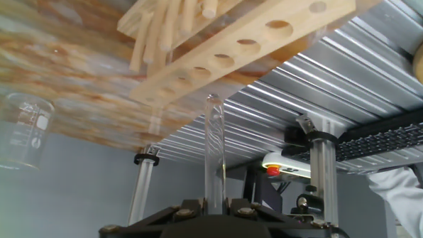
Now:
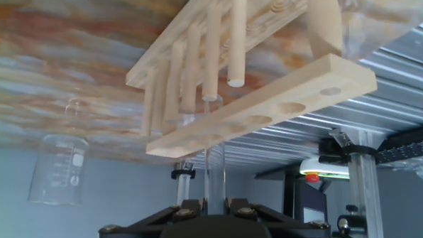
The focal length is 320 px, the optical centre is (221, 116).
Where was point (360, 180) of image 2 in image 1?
[320, 166]
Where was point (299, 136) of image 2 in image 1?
[267, 122]
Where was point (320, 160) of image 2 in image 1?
[282, 154]
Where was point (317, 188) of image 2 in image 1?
[276, 189]
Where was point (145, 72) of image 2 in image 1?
[139, 16]
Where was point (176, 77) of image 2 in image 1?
[172, 9]
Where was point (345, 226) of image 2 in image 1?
[304, 204]
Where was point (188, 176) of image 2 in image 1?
[151, 162]
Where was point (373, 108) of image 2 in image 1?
[339, 92]
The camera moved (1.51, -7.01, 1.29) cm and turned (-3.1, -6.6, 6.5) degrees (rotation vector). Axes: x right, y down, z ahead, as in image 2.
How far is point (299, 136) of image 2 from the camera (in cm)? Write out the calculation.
Match in image 1: (267, 122)
Lens distortion: small
Corrected for the turn = (267, 122) rotated by (3.1, 6.6, -6.5) degrees = (305, 97)
Disparity in y = 97 - 136 = -39 px
Pixels from centre = 97 - 116 = -19 px
Depth = (focal length * move down - pixels from centre * move ahead) / disparity = (320 * (-7.01) - (-19) * 1.29) / (-39) = (-2243.2 - (-24.51)) / (-39) = -2218.69 / (-39) = 56.9 cm
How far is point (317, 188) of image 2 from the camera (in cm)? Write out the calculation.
Match in image 1: (276, 189)
Lens distortion: small
Corrected for the turn = (276, 189) rotated by (3.1, 6.6, -6.5) degrees = (321, 164)
Disparity in y = 164 - 188 = -24 px
Pixels from centre = 164 - 116 = 48 px
Depth = (focal length * move down - pixels from centre * move ahead) / disparity = (320 * (-7.01) - 48 * 1.29) / (-24) = (-2243.2 - 61.92) / (-24) = -2305.12 / (-24) = 96.0 cm
